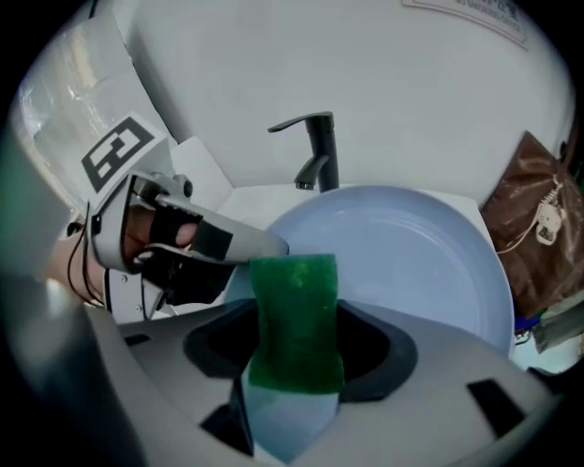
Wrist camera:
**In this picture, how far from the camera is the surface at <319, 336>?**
Around 0.077 m.

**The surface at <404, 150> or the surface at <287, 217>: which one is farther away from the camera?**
The surface at <404, 150>.

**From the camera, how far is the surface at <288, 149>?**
Around 0.317 m.

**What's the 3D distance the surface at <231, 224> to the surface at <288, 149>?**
Around 0.310 m.

